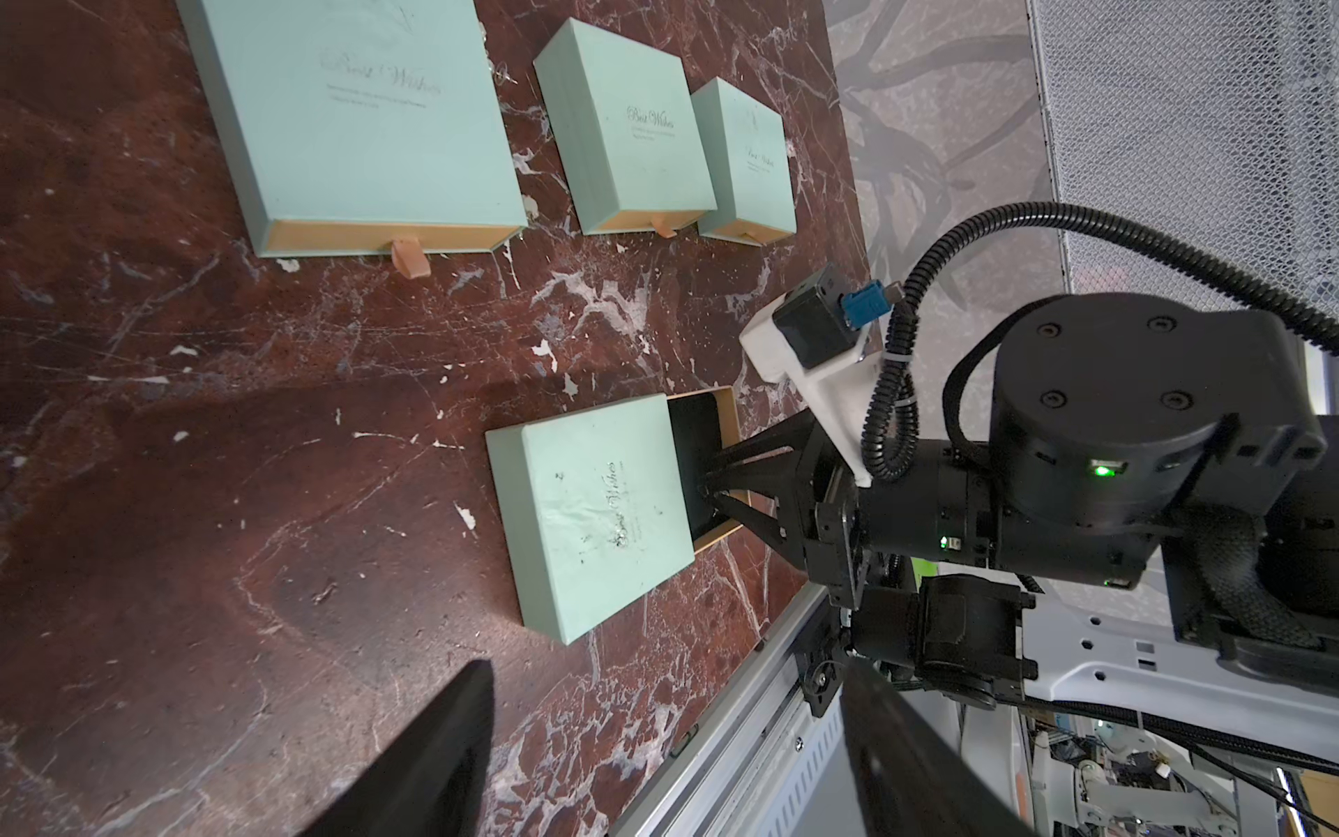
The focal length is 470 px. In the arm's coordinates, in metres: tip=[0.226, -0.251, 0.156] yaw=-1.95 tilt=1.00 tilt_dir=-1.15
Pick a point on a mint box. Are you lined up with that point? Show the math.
Mint box: pixel (593, 510)
Spot straight below the gripper: (408, 596)
Error right in the image ≈ 0.065 m
Error up in the image ≈ 0.032 m
Image right, in the arm's axes = (cos(yaw), sin(yaw)) = (cos(-1.95), sin(-1.95)) = (-0.370, -0.929)
Image up, in the arm's axes = (-sin(yaw), cos(yaw)) = (0.929, -0.370)
Move = error right * image right + error up * image up = 0.065 * (-0.370, -0.929) + 0.032 * (0.929, -0.370) = (0.006, -0.072) m
New position = tip + move = (0.226, -0.251) + (0.006, -0.072) = (0.232, -0.323) m
Distance to move = sqrt(0.006^2 + (-0.072)^2) = 0.072 m
Lined up (within 0.02 m)? 0.072 >= 0.02, so no
